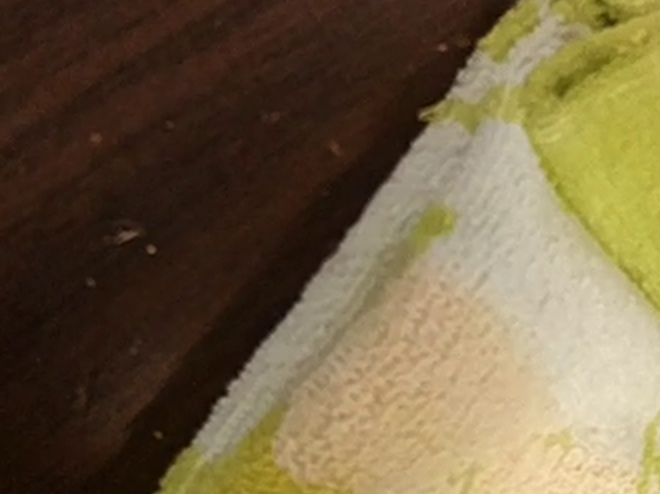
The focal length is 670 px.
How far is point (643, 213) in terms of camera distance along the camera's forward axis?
0.096m

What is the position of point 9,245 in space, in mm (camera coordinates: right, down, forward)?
(-38, 0, 74)

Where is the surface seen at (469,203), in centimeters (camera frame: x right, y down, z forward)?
(1.8, -0.6, 8.6)

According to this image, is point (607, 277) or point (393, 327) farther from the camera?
point (607, 277)

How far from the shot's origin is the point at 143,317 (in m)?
0.082

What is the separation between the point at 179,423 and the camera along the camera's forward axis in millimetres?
85

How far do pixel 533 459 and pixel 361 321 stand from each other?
4.0 cm

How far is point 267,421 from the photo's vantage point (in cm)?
7.7

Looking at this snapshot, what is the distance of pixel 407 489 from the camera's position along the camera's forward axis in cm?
8.5

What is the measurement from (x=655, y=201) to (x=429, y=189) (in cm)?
3.7

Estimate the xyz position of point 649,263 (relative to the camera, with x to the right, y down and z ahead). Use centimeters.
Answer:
(5.3, 0.2, 10.3)

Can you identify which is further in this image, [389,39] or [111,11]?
[389,39]

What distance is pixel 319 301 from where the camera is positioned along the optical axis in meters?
0.087

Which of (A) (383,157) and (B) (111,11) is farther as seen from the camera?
(A) (383,157)

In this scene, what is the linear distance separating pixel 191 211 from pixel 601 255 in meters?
0.063

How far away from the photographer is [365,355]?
8.0 centimetres

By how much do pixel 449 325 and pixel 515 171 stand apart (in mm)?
23

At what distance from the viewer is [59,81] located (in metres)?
0.077

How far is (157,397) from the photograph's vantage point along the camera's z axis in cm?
8.3

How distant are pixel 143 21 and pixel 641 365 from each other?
0.321ft

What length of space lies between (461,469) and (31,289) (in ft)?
0.202
